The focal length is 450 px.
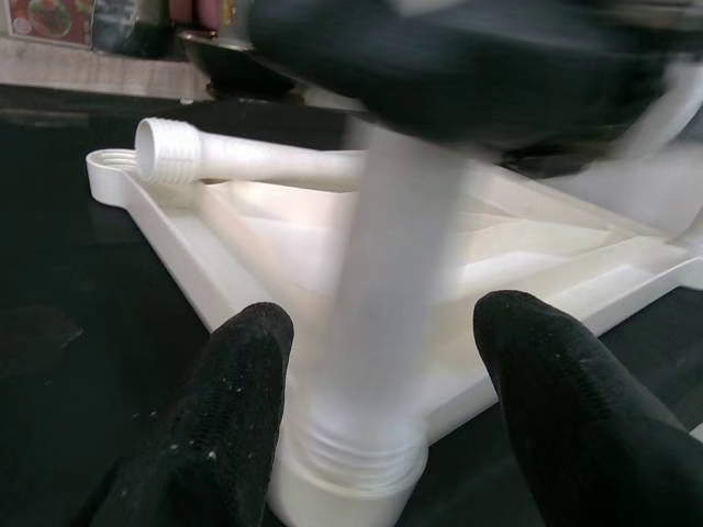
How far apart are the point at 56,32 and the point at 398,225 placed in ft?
3.311

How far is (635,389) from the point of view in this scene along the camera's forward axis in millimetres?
62

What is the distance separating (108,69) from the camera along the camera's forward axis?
87.4 centimetres

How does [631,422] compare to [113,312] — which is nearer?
[631,422]

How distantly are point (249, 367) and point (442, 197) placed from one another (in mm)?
62

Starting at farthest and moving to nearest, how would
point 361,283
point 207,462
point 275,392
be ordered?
point 361,283 > point 275,392 > point 207,462

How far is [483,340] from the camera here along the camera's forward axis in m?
0.096

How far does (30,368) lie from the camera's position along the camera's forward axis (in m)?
0.204

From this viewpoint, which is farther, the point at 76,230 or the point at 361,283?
the point at 76,230

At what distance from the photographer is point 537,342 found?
2.95 inches

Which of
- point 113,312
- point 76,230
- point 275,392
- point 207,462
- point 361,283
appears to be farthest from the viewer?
point 76,230

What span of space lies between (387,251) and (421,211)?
1.4 centimetres

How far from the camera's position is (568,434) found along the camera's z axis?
63mm

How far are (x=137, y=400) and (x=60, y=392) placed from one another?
3.3 centimetres

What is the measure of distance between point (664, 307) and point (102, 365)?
0.408 meters

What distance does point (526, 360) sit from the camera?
76 mm

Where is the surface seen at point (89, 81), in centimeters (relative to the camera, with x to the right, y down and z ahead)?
(-51.2, -37.1, 86.8)

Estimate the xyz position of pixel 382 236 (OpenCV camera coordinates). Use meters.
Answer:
(0.008, -0.008, 0.113)

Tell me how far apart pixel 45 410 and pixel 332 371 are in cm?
13.7

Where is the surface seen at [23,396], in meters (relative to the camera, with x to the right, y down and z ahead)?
(-0.140, 0.054, 0.191)

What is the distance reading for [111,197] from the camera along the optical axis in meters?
0.336

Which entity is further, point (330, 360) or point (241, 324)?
point (330, 360)

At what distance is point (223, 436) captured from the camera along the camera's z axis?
0.060 metres
